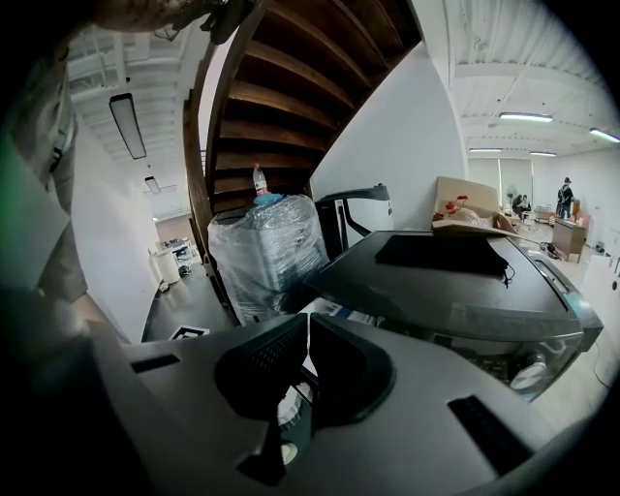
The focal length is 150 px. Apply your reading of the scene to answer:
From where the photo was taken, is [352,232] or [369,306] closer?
[369,306]

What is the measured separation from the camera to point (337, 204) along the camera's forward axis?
1.152m

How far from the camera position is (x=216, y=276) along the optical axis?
1243 mm

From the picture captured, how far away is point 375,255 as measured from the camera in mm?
435

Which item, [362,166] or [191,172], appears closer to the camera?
[191,172]

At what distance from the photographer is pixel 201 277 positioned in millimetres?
2871

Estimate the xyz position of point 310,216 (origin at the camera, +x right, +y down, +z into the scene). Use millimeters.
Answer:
(1, -147, 776)

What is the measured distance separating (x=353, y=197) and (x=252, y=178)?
104.9 centimetres

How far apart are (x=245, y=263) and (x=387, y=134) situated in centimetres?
159.5

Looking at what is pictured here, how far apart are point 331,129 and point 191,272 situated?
4560mm

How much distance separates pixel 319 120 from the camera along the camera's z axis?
110.4 cm

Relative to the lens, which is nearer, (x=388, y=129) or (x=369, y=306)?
(x=369, y=306)

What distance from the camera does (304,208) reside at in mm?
749

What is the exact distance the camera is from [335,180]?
1652 millimetres

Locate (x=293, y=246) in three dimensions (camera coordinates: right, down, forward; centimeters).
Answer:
(-8.0, 1.2, 67.7)

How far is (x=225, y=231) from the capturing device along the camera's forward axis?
63.3 cm

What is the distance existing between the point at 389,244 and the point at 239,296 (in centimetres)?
78.8

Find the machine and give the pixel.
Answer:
[455,281]
